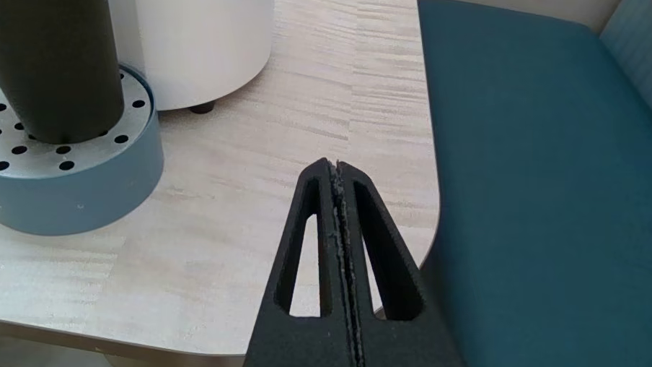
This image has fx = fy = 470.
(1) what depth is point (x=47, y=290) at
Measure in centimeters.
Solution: roughly 24.9 cm
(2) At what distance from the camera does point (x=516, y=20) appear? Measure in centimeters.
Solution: roughly 123.9 cm
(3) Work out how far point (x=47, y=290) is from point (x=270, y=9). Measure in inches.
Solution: roughly 10.3 in
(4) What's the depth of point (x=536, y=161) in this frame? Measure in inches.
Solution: roughly 33.8 in
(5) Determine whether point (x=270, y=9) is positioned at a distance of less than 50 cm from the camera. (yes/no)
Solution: yes
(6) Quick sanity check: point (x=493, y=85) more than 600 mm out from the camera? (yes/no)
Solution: yes
